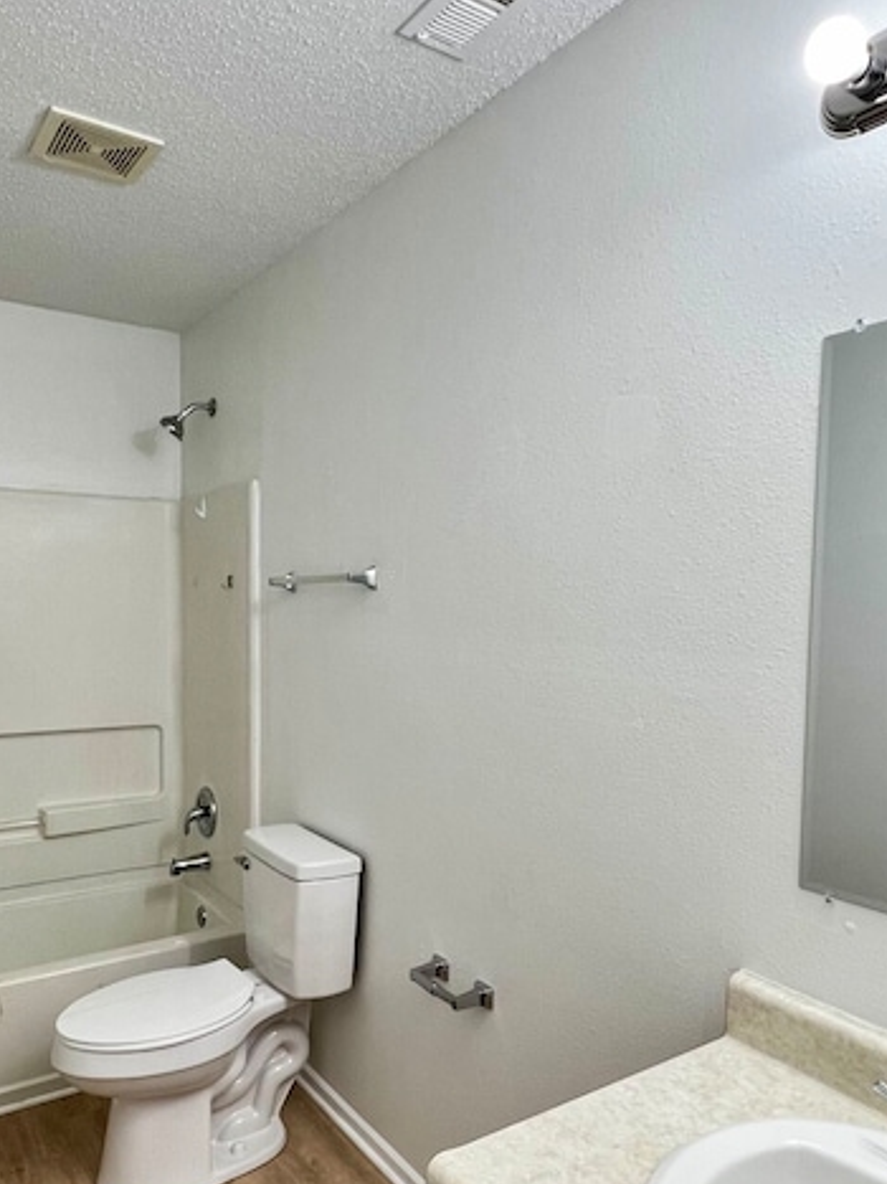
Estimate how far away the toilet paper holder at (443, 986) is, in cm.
184.6
